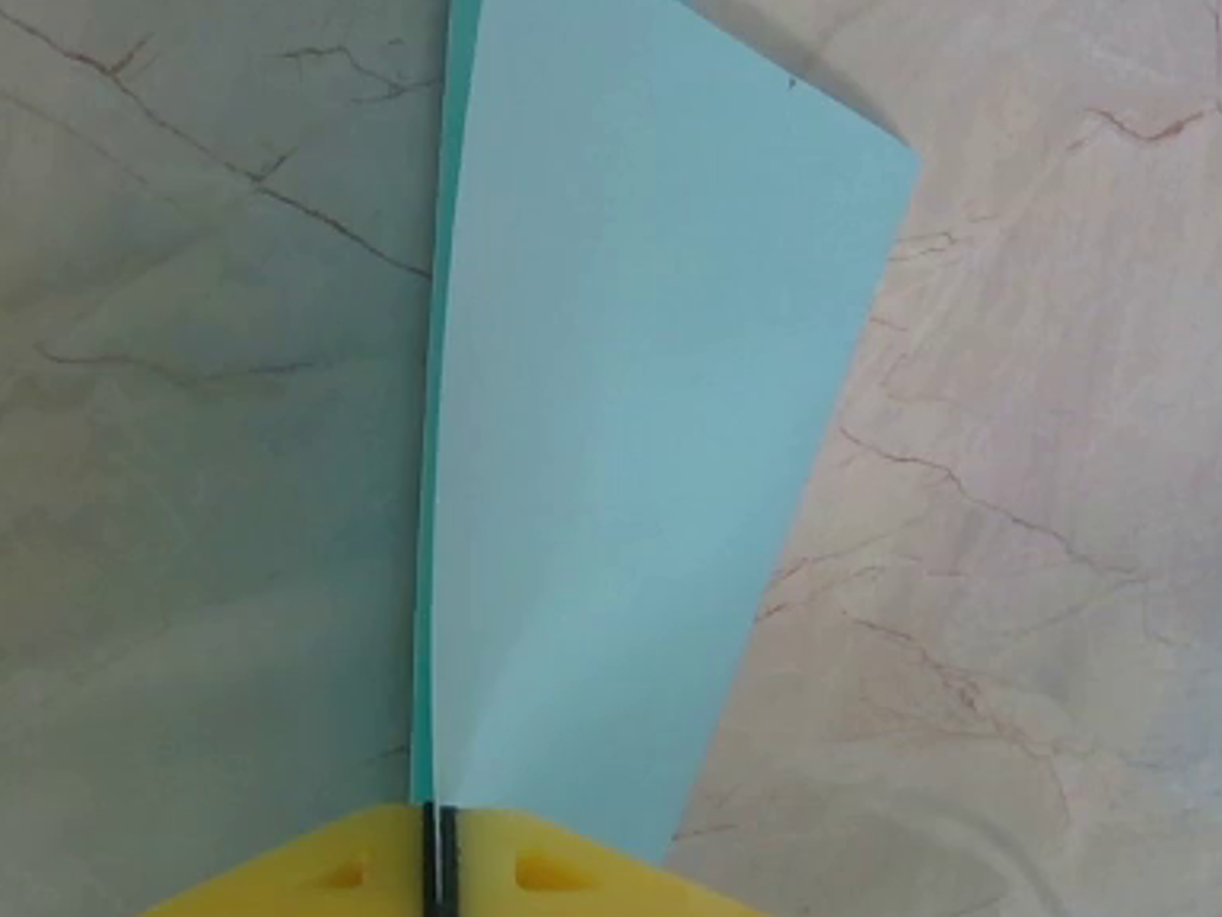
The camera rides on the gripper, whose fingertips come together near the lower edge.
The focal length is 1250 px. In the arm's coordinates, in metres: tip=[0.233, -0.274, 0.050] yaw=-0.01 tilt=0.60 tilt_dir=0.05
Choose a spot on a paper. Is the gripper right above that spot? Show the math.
Paper: at (666, 224)
Spot straight below the gripper: (242, 660)
Offset right in the image ≈ 0.049 m
Offset up in the image ≈ 0.035 m
Image right, in the arm's axes = (cos(yaw), sin(yaw)) = (cos(-0.01), sin(-0.01)) = (1.000, -0.010)
Image up, in the arm's axes = (-sin(yaw), cos(yaw)) = (0.010, 1.000)
Move = offset right * image right + offset up * image up = 0.049 * (1.000, -0.010) + 0.035 * (0.010, 1.000) = (0.049, 0.035) m
New position = tip + move = (0.233, -0.274) + (0.049, 0.035) = (0.282, -0.239) m
Length of the move = sqrt(0.049^2 + 0.035^2) = 0.060 m
Lined up (within 0.02 m)? 0.060 >= 0.02, so no
